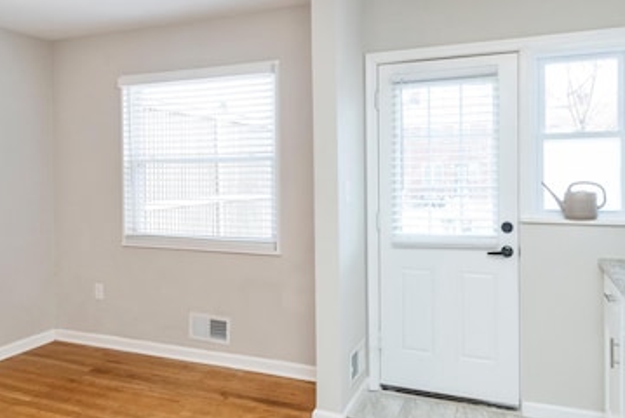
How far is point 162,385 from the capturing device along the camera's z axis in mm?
3378

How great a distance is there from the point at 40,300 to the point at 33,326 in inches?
8.3

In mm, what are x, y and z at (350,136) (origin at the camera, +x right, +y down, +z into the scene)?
(232, -444, 2826)

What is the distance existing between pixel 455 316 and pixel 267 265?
1.34 metres

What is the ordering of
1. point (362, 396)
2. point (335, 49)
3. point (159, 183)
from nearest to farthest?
point (335, 49) → point (362, 396) → point (159, 183)

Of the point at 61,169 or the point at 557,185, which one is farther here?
the point at 61,169

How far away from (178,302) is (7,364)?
1359 millimetres

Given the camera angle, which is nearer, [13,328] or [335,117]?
[335,117]

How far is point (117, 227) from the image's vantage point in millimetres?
3987

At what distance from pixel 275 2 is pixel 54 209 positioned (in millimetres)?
2684

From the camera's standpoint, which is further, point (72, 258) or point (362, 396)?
point (72, 258)

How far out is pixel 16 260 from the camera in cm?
396

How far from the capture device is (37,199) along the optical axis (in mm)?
4078

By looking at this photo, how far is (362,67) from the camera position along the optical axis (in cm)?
296

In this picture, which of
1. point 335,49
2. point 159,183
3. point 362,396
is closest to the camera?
point 335,49

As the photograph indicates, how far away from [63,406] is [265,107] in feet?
7.60

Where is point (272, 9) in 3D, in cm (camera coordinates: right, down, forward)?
(-28, -143, 328)

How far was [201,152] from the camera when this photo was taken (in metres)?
3.64

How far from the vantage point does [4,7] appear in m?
3.21

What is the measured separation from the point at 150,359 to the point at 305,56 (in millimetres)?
2593

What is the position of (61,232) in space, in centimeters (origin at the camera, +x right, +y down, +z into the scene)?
(-219, 19, 423)

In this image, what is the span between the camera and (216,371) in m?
3.60

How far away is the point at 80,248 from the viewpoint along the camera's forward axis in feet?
13.6
